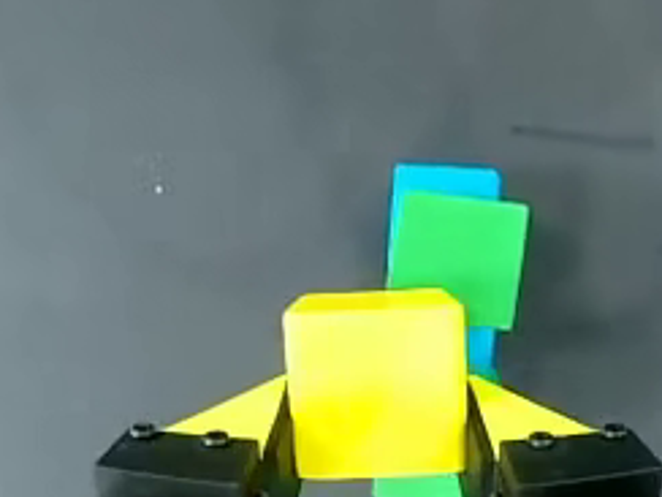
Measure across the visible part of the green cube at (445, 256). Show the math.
Actual size: about 3.0 cm
Edge pixels: (391, 249), (520, 268)
Apparent size = sqrt((520 - 391)^2 + (268 - 249)^2) = 130 px
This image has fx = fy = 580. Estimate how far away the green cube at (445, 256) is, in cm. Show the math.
Depth = focal length * actual size / apparent size = 580 * 3.0 / 130 = 13.4 cm
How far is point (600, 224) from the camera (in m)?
0.18
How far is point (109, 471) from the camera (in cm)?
6.1
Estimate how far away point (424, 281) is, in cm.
12.9
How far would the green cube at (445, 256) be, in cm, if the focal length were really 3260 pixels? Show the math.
Depth = focal length * actual size / apparent size = 3260 * 3.0 / 130 = 75.2 cm
